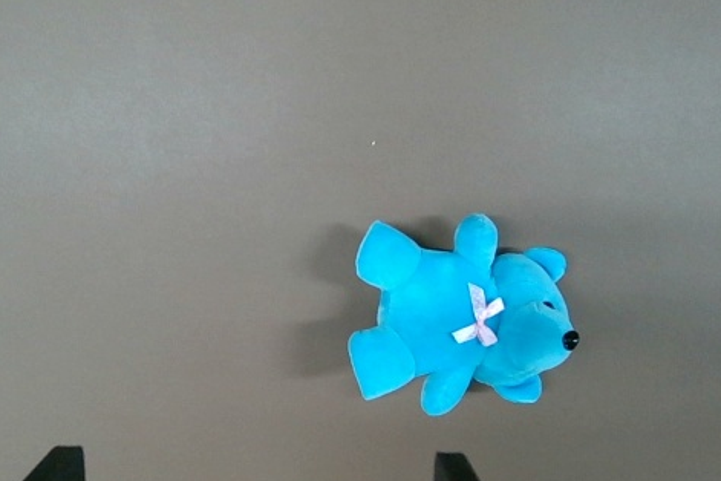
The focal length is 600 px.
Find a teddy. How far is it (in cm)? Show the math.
Pixel: (467, 314)
Edge pixels: (376, 320), (565, 305)
Size in pixels = √((565 - 376)² + (320 - 305)²) = 190 px
Real size ≈ 15.8 cm
Distance from the camera = focal length × real size / size in pixels = 600 × 15.8 / 190 = 49.9 cm
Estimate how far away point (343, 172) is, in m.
0.529
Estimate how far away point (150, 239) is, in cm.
54.8
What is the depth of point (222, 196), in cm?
53.9
